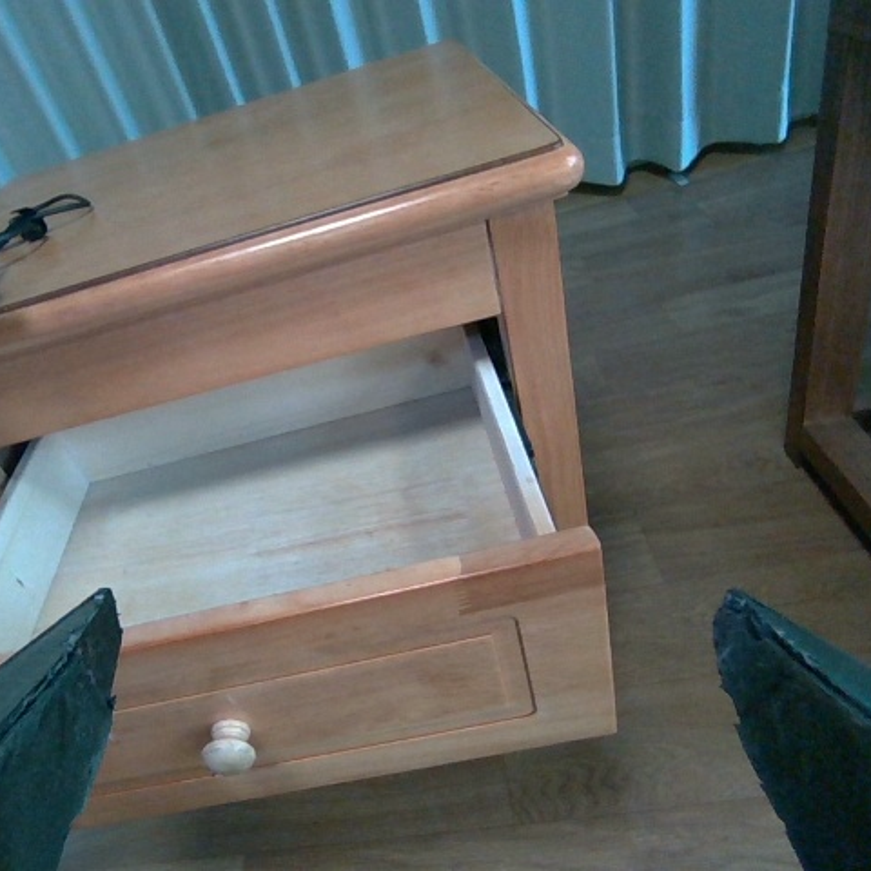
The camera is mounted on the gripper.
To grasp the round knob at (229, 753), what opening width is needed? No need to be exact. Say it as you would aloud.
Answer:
Two centimetres.
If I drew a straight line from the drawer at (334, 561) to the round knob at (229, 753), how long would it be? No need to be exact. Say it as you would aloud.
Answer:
Sixteen centimetres.
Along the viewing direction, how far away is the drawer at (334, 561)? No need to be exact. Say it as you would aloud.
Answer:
Forty-seven centimetres.
